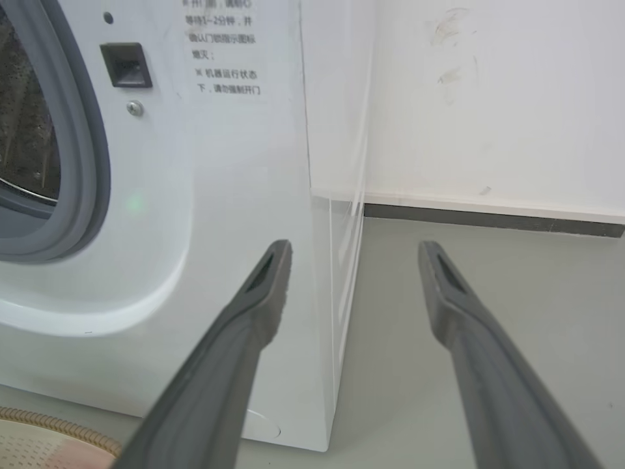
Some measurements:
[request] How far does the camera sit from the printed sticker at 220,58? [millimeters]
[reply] 142 mm
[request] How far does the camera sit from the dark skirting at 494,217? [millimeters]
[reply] 780 mm
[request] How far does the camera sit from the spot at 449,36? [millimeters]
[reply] 596 mm
